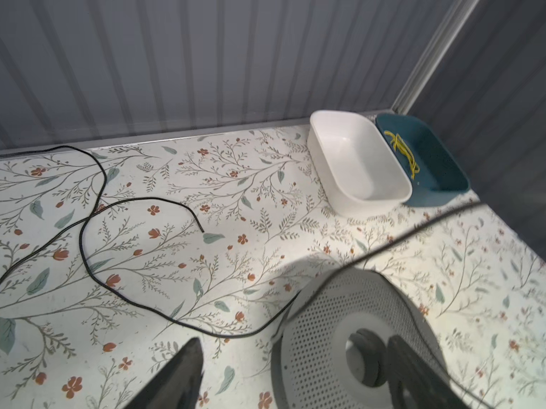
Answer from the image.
1. How far must the fingertips go to be at the grey perforated metal spool?
[A] 13.1 inches
[B] 4.0 inches
[C] 7.2 inches
[D] 2.2 inches
C
